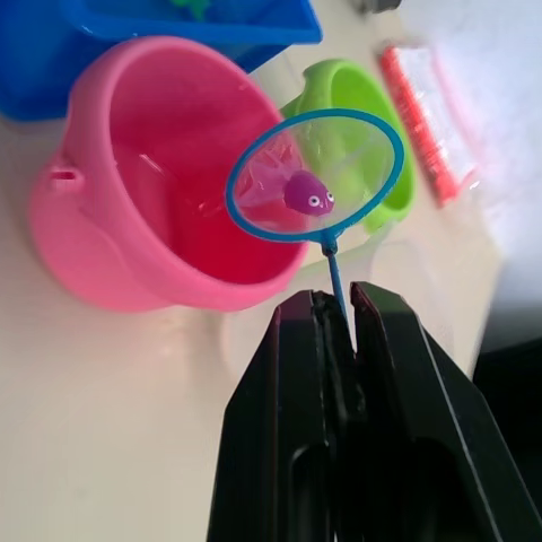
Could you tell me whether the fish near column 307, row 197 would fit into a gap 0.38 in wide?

No.

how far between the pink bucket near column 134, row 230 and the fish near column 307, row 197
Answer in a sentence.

The 3D distance between the pink bucket near column 134, row 230 and the fish near column 307, row 197 comes to 2.6 in.

